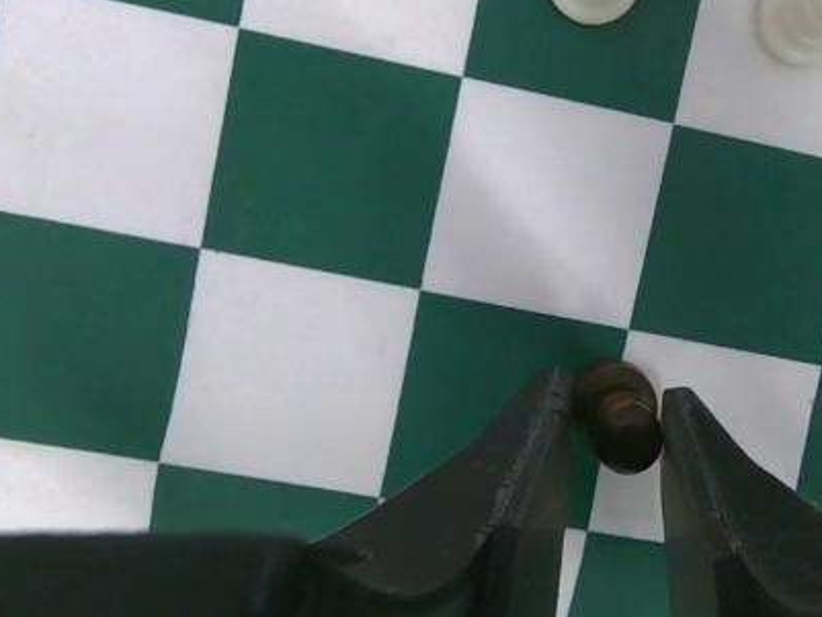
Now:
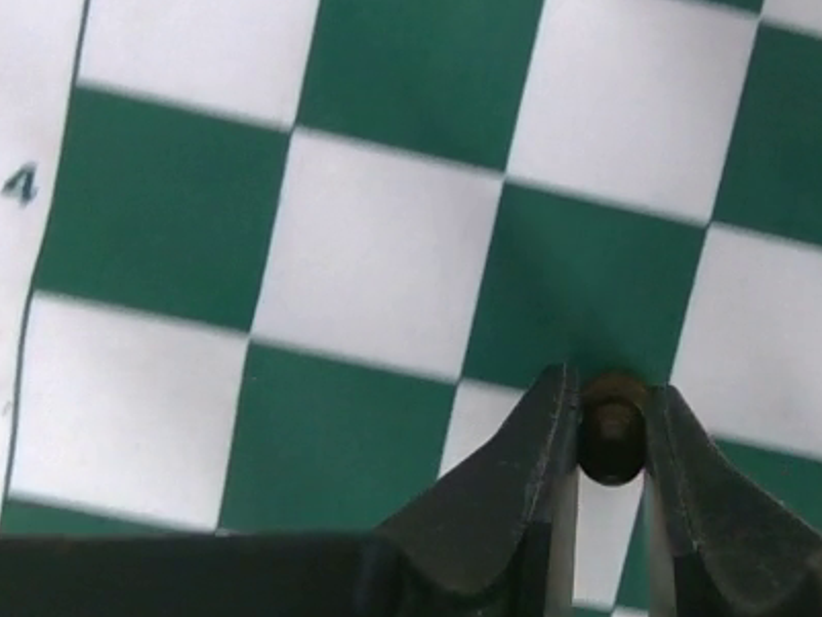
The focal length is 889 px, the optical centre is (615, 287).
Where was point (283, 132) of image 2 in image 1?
[190, 251]
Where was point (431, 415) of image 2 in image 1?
hidden
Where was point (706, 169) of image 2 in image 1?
[624, 274]
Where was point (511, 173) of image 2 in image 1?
[427, 284]
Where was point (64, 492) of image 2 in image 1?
out of view
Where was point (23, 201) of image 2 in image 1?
out of view
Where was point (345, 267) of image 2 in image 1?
[258, 387]
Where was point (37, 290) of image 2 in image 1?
out of view
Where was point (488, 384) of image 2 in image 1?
hidden
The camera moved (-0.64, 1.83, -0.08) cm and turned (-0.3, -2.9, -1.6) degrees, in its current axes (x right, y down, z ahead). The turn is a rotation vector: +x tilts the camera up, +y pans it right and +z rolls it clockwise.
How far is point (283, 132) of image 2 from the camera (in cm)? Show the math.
Same point in image 1: (190, 251)
Lens distortion: small
With the camera's turn undone = (190, 251) rotated by (0.3, 2.9, 1.6) degrees = (245, 236)
Disparity in y = 236 - 132 = 104 px
Pixels from centre = 236 - 287 = -51 px
Depth = (focal length × move down - pixels from centre × move ahead) / disparity = (889 × 1.83 - (-51) × (-0.08)) / 104 = (1626.87 - 4.08) / 104 = 1622.79 / 104 = 15.6 cm
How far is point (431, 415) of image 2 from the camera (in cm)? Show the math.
Same point in image 1: hidden, so can't triangulate
Depth by eye ≈ 15.9 cm
